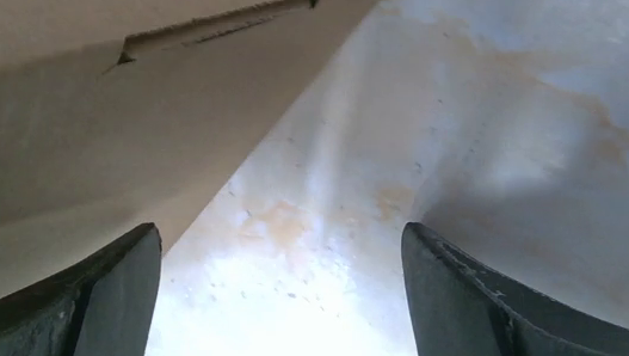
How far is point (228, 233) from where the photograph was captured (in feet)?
0.695

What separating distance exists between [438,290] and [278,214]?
3.43 inches

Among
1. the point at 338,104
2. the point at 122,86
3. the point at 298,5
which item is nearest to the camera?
the point at 122,86

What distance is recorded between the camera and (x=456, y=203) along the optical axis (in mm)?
142

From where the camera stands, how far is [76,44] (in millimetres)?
72

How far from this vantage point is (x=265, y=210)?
194 mm

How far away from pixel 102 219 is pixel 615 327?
0.121 m

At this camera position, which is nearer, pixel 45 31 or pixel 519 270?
pixel 45 31

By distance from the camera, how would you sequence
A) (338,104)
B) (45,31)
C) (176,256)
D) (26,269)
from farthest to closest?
(176,256)
(338,104)
(26,269)
(45,31)

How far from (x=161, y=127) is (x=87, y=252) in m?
0.060

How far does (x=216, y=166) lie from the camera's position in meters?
0.174

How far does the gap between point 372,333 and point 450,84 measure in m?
0.088

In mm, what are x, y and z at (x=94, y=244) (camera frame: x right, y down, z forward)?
(-66, 20, 152)

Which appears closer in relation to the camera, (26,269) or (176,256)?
(26,269)

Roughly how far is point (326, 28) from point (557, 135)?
62mm

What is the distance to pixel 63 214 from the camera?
0.119 m

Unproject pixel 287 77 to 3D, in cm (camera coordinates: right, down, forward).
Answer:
(-0.8, -2.8, 14.5)

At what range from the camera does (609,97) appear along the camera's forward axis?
0.367 feet

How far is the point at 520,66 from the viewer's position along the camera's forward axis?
0.122m

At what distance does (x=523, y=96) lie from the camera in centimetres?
12.3

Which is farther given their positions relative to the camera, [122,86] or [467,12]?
[467,12]

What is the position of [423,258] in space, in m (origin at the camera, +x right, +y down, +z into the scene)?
(0.026, 0.019, 0.127)

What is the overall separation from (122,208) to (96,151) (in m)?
0.042
